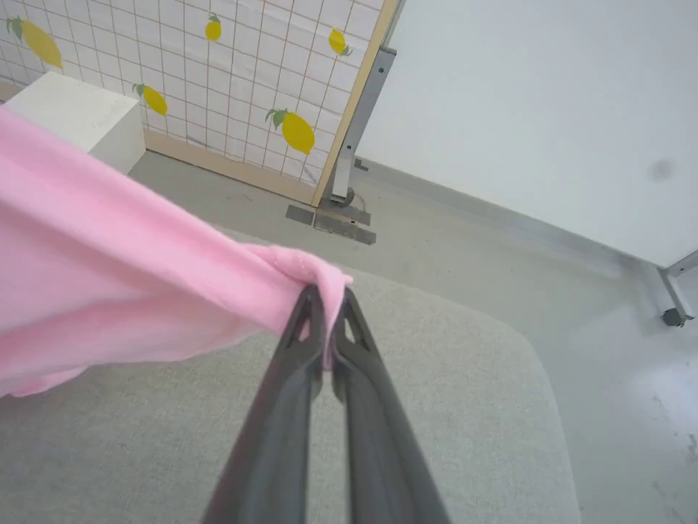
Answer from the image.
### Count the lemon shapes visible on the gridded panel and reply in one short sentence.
There are five lemon shapes on the panel.

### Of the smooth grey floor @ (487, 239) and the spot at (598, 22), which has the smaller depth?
spot at (598, 22)

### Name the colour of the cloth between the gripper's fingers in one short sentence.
The cloth is pink.

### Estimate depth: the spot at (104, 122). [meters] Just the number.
0.71

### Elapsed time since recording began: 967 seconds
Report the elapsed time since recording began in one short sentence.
The elapsed time is 967 seconds.

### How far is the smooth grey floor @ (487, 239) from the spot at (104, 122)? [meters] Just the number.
1.07

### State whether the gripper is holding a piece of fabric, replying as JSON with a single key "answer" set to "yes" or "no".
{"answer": "yes"}

